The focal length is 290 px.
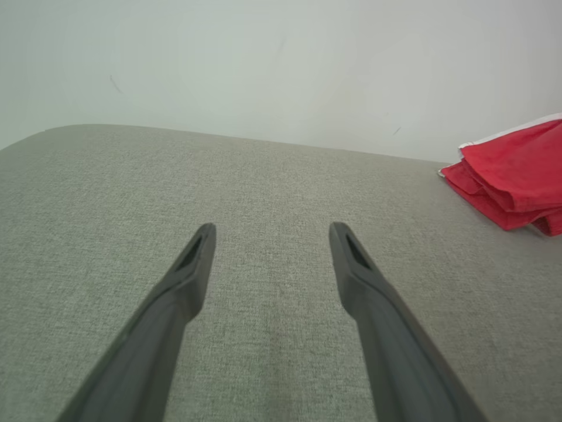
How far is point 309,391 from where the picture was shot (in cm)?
14.1

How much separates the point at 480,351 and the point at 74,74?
25.68 inches

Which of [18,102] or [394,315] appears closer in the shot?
[394,315]

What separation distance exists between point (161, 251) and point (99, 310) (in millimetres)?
51

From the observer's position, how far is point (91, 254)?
0.18m

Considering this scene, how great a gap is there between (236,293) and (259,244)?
4.4cm

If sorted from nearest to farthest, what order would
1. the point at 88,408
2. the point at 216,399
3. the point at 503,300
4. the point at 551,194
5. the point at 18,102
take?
the point at 88,408 → the point at 216,399 → the point at 503,300 → the point at 551,194 → the point at 18,102

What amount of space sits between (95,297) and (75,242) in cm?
5.2

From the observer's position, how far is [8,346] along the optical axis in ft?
0.44

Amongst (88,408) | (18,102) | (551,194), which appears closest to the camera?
(88,408)

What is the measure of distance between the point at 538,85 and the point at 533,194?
17.11 inches

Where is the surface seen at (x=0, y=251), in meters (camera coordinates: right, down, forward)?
(-0.188, 0.027, 0.176)

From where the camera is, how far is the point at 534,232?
0.28 m

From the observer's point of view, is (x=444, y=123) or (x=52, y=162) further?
(x=444, y=123)

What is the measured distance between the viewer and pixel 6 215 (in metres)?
0.20

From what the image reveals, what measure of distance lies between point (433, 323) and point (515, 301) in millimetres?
75

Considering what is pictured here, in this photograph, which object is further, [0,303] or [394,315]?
[0,303]

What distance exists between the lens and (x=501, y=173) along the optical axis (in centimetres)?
28.7

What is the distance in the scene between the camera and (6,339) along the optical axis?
0.14 meters

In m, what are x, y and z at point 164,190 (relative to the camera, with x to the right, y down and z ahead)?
(-0.104, -0.018, 0.248)

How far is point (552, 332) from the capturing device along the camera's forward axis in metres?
0.19

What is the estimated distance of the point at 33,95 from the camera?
481 mm

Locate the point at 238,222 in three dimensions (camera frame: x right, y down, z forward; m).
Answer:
(-0.034, 0.009, 0.226)
